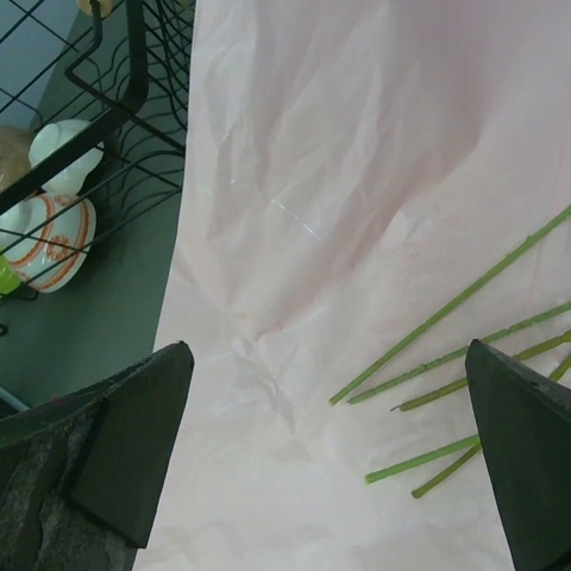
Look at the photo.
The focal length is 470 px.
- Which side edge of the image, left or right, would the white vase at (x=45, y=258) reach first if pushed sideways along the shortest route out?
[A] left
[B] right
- A
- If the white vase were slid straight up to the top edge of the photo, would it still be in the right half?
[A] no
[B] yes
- A
